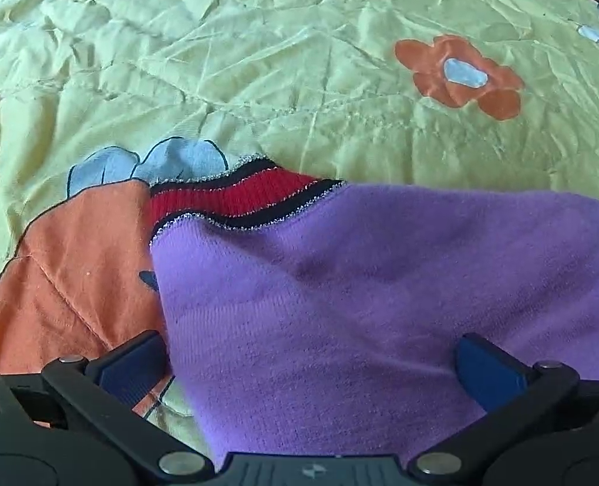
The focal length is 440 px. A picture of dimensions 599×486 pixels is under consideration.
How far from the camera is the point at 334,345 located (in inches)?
5.06

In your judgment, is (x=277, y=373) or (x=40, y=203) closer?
(x=277, y=373)

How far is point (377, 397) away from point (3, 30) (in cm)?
37.1

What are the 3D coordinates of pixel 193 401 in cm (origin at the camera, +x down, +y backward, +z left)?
(4.9, -12.6, 3.3)

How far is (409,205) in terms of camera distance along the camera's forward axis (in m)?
0.17

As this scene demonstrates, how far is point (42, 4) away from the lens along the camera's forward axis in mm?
293

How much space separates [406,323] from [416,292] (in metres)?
0.01

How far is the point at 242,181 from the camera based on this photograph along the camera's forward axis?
182 millimetres

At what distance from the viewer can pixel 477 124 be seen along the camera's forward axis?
236 millimetres

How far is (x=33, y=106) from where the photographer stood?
211mm

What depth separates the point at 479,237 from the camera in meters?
0.16

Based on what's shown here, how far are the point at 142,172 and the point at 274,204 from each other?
0.229 feet

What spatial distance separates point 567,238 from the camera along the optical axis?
0.16 meters

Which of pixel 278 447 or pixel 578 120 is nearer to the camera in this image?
pixel 278 447

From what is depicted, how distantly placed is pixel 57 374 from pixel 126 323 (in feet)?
0.21

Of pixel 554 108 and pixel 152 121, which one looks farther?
pixel 554 108

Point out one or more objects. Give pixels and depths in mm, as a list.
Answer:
- yellow quilt [259,34]: 274 mm
- purple garment [375,298]: 145 mm

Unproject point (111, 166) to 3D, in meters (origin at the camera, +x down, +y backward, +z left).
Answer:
(-0.036, -0.191, 0.089)
